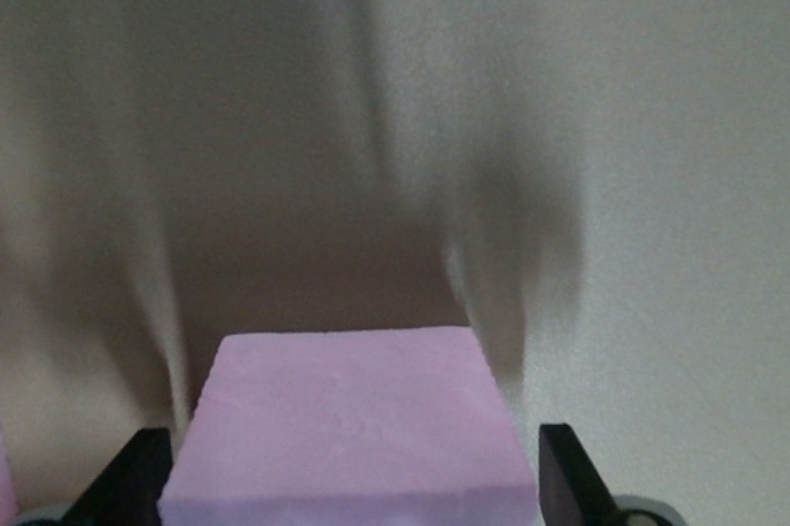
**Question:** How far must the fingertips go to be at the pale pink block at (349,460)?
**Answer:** 5.2 centimetres

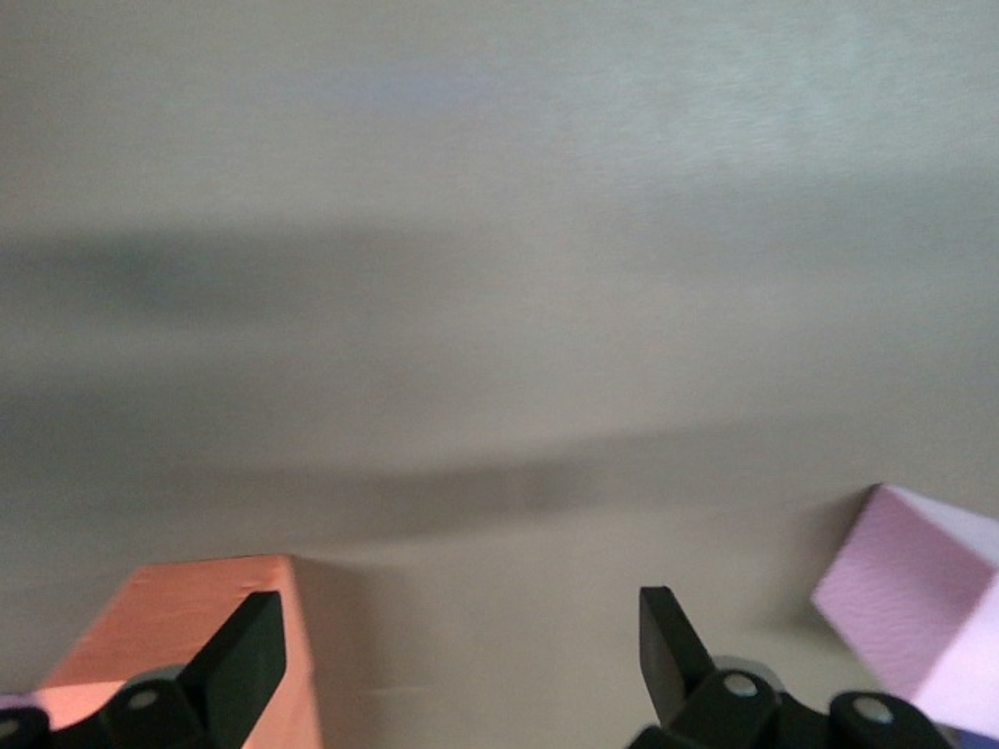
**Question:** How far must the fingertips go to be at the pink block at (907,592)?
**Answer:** 16.6 centimetres

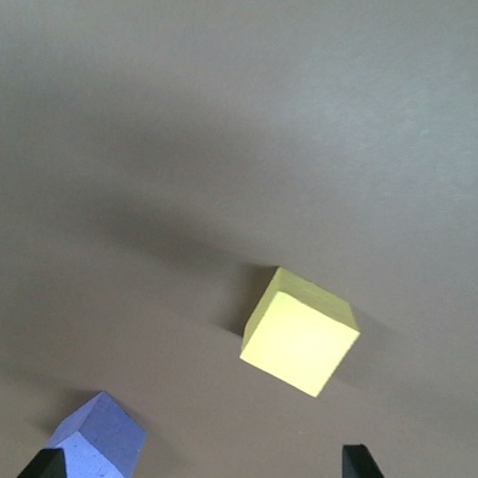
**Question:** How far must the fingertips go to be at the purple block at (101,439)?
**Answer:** 25.0 centimetres

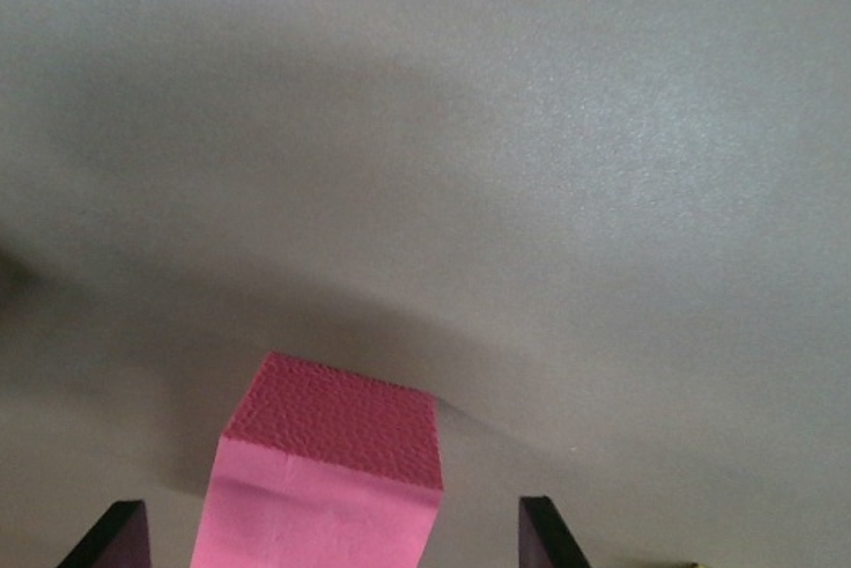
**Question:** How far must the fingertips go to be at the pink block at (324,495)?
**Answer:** 0.5 centimetres

